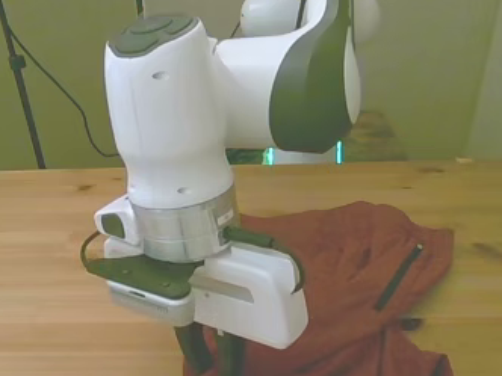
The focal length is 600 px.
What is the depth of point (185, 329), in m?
0.55
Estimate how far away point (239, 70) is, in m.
0.48
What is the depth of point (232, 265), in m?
0.47
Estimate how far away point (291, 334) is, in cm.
47.0
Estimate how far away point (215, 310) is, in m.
0.50
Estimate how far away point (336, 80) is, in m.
0.46
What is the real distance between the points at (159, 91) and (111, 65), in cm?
4.3
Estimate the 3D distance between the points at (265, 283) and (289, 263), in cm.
2.4
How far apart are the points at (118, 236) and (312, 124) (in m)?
0.19
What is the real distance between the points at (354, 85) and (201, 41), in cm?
12.9
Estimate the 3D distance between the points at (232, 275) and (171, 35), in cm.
18.6
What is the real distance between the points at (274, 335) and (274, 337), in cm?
0.2
